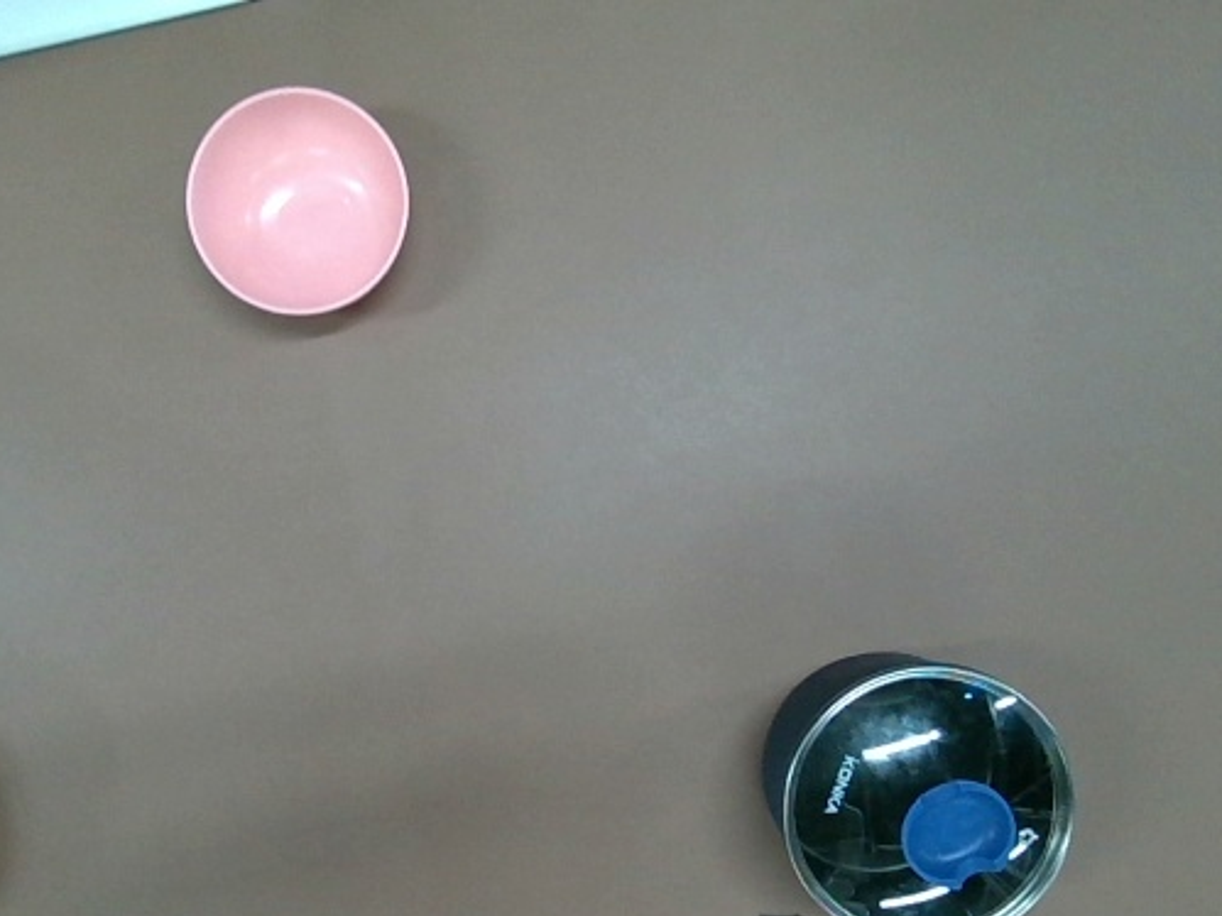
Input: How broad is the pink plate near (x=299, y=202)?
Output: About 5.3 inches.
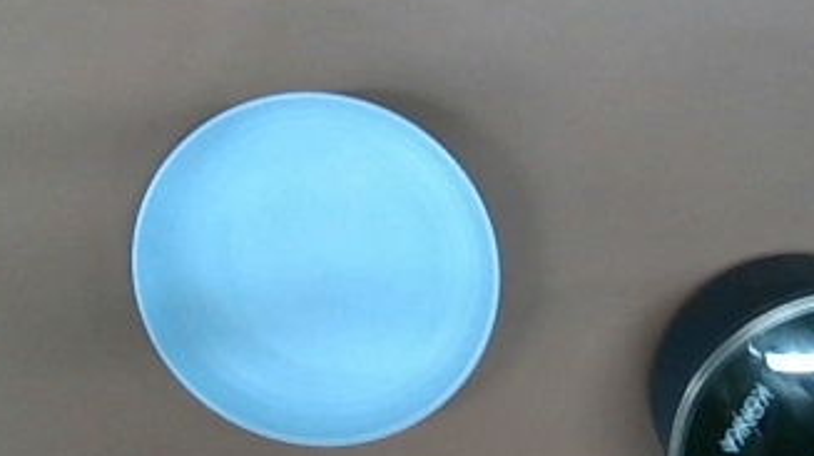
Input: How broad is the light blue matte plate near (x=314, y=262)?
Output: About 7.9 inches.
